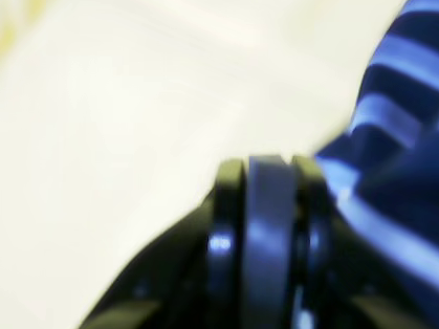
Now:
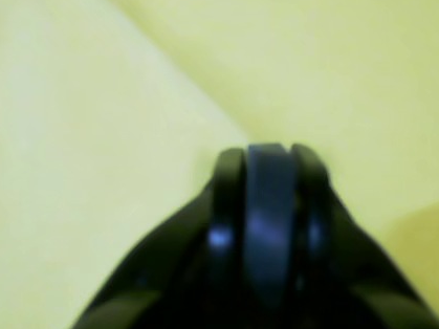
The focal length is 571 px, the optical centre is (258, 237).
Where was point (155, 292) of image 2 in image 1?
on the gripper
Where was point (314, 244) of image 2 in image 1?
on the gripper
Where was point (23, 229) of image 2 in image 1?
out of view
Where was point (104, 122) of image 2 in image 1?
out of view
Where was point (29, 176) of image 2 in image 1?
out of view
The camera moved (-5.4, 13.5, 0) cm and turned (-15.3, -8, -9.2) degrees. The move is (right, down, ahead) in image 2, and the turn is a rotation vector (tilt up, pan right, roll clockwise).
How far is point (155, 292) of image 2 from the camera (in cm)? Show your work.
In image 1: it moves with the camera, so can't triangulate
Depth ≈ 8.5 cm
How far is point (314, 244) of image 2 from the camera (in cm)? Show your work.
In image 1: it moves with the camera, so can't triangulate
Depth ≈ 9.7 cm
